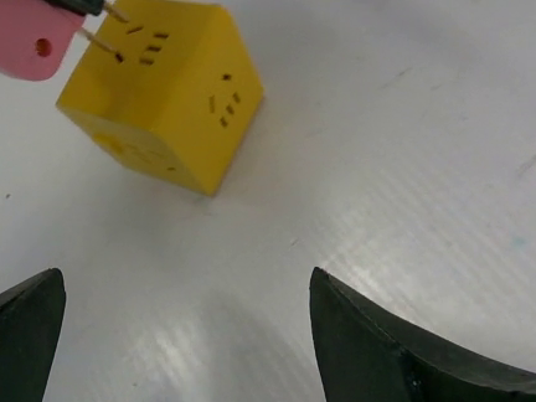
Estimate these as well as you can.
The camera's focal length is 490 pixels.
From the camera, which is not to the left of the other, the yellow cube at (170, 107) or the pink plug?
the yellow cube
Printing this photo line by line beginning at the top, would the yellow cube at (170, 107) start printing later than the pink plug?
yes
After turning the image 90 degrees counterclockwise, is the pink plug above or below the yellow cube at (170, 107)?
below
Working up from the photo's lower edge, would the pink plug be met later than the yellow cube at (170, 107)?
yes
